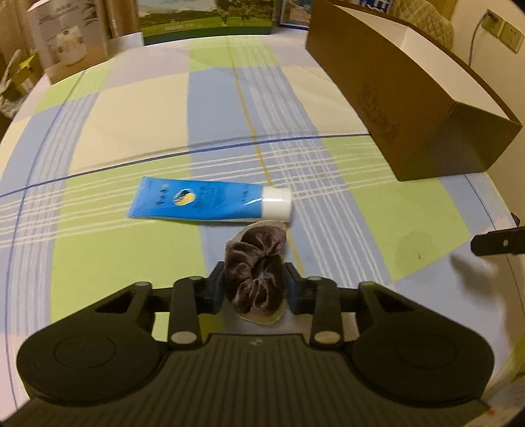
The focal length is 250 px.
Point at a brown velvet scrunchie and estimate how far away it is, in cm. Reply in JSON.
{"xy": [261, 243], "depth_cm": 14.3}
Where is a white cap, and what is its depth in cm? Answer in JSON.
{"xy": [276, 199], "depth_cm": 18.4}
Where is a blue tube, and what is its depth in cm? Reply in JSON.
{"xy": [174, 199], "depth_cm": 20.2}
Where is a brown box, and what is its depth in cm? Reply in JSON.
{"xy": [430, 114], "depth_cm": 17.4}
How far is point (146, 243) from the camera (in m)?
0.185
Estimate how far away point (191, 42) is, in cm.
38.7
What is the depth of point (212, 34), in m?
0.405
